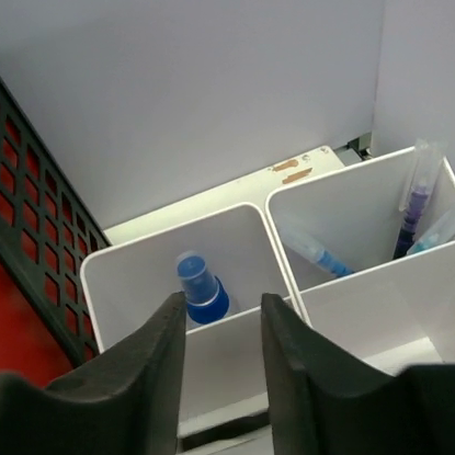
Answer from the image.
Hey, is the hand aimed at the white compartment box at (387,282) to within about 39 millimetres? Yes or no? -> no
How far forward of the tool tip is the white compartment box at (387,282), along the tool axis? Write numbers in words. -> forty-five millimetres
